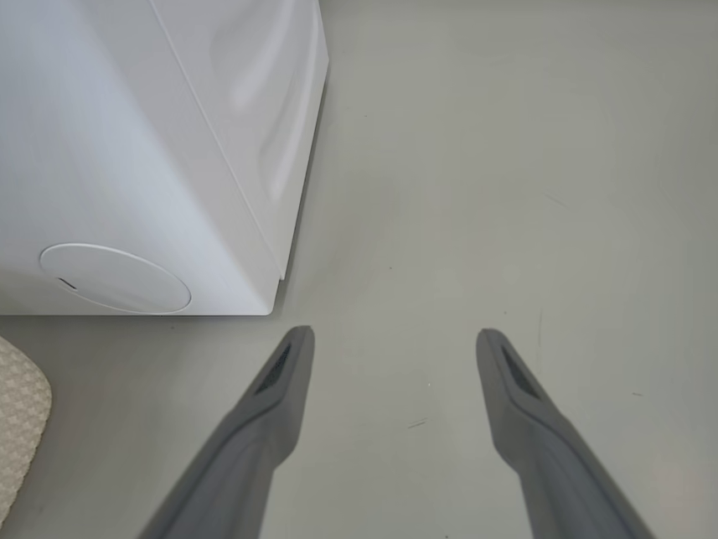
Does the surface at [42, 7] appear closer to the camera than the surface at [467, 310] in this picture?
Yes
Does the surface at [229, 347] appear closer to the camera than the surface at [463, 411] in this picture?
No
Does the surface at [413, 485] appear closer to the camera than the surface at [276, 70] in this picture?
Yes
Based on this photo, what's the distance between the surface at [413, 485] and the surface at [258, 192]? No need to be exact. Reply in plain English.
From the surface at [413, 485] to the surface at [258, 192] it is 242 millimeters.
How far is the surface at [258, 192] from me, looking through this camera? No need to be exact. Reply in plain English.
The surface at [258, 192] is at a depth of 323 millimeters.
Find the real distance, not the image one, between the surface at [229, 347] and the surface at [467, 310]. No need to be exact. Reply in plain English.
The vector from the surface at [229, 347] to the surface at [467, 310] has a length of 209 millimeters.
Estimate the real-world distance between the surface at [463, 411] and the surface at [276, 70]. No need to be exact. Reply in plain English.
The 3D distance between the surface at [463, 411] and the surface at [276, 70] comes to 319 millimeters.
